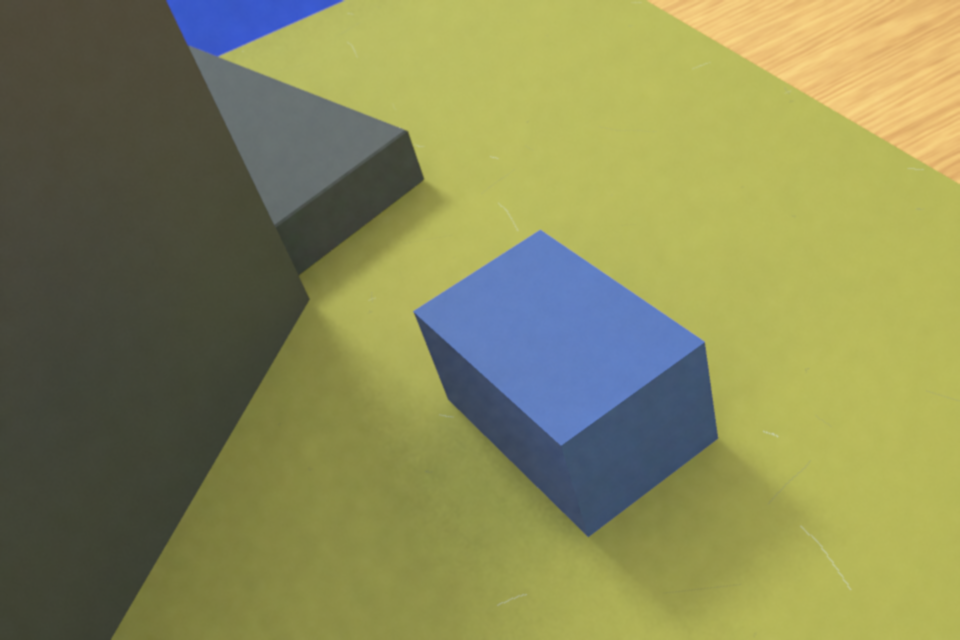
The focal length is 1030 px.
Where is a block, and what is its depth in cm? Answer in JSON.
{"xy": [571, 377], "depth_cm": 27.2}
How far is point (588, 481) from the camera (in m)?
0.27
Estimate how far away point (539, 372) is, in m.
0.28
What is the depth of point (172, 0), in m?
0.82
